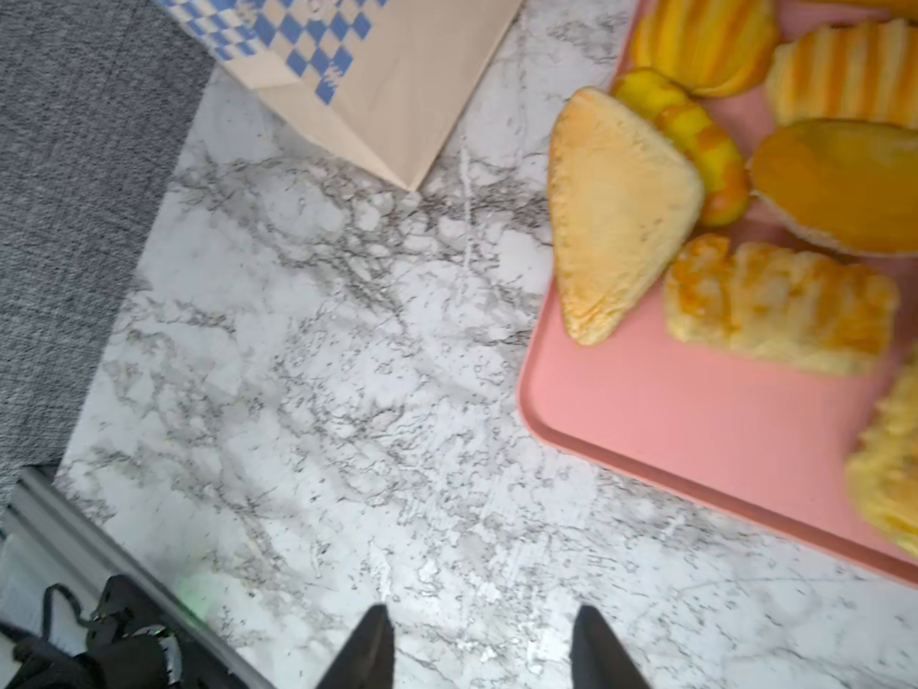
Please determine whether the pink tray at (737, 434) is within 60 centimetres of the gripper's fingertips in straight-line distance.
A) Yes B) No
A)
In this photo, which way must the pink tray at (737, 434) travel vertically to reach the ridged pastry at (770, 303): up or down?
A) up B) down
A)
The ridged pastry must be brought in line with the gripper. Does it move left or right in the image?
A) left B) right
A)
